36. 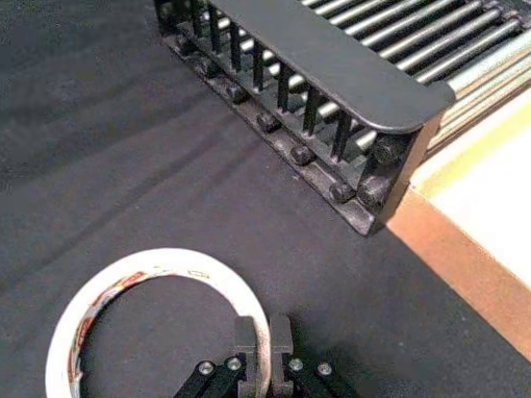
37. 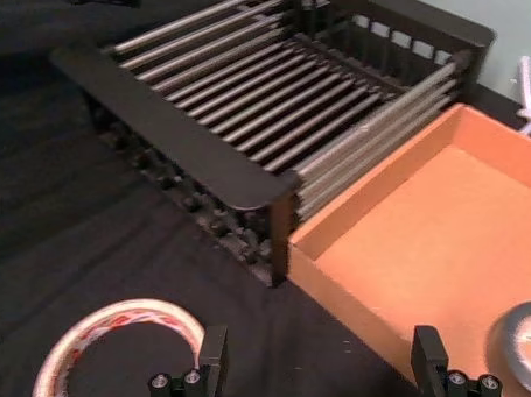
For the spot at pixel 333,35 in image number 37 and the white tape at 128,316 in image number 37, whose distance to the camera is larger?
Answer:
The spot at pixel 333,35 in image number 37
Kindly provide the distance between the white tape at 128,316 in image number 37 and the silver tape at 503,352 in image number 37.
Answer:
21.3 centimetres
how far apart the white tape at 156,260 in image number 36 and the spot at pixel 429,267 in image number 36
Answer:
13.3 centimetres
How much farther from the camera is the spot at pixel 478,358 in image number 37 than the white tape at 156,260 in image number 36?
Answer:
6.1 centimetres
